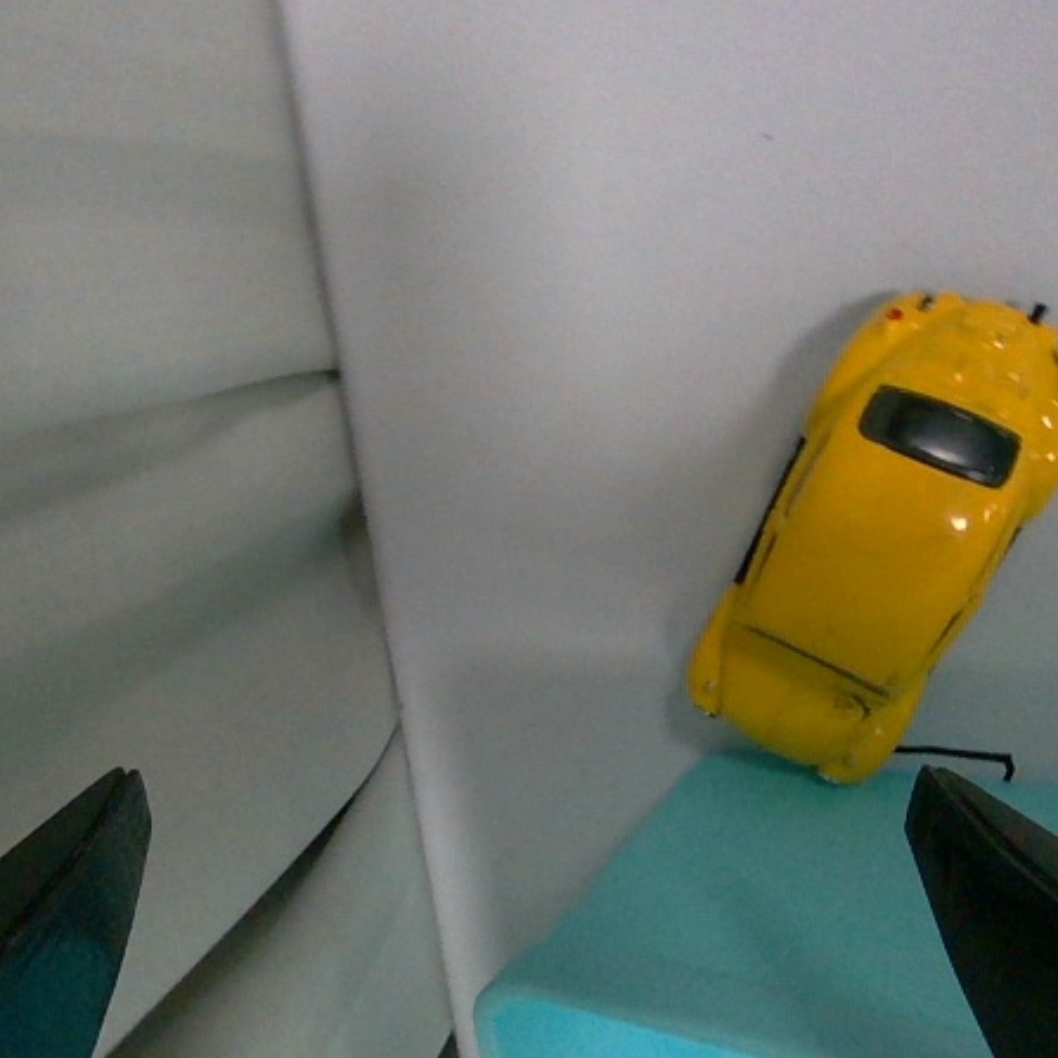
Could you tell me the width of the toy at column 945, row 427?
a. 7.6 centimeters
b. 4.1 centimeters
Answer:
b
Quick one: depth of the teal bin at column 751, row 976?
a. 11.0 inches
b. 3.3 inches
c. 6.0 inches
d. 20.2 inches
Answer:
c
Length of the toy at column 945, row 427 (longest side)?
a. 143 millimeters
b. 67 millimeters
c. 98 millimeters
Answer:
c
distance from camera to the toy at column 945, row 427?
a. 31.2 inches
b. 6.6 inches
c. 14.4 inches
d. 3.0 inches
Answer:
b
